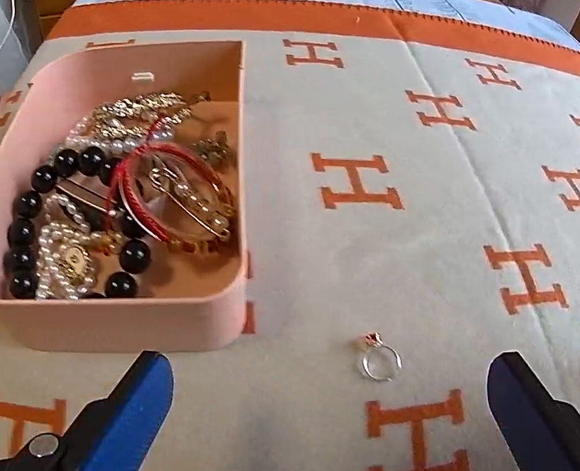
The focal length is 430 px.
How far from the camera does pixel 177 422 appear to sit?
0.524 ft

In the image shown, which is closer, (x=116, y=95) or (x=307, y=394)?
(x=307, y=394)

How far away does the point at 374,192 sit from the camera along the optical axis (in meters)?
0.243

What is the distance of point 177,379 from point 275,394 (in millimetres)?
42

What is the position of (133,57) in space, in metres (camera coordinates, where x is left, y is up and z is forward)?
(0.100, 0.112, 0.244)

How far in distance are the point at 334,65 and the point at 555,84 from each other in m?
0.243

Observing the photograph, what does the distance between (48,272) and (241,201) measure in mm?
102

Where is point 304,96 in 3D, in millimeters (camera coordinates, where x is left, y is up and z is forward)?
(-9, 99, 295)

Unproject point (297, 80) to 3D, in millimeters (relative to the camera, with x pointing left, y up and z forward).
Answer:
(-4, 115, 306)

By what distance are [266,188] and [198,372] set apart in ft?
0.356

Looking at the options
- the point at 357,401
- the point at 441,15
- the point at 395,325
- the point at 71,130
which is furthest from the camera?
the point at 441,15

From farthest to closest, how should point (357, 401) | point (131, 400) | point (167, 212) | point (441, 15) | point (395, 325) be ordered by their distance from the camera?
point (441, 15), point (167, 212), point (395, 325), point (357, 401), point (131, 400)

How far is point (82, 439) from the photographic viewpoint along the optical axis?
0.074 m

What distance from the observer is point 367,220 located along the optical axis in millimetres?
231

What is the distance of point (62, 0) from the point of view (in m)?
0.892

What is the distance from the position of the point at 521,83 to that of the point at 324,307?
0.317 m

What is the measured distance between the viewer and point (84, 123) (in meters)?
0.252

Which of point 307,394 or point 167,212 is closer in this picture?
point 307,394

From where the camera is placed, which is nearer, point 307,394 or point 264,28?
point 307,394

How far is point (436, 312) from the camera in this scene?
0.200 meters

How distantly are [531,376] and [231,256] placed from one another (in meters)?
0.149

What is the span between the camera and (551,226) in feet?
0.793

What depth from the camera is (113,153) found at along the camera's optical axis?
212 mm
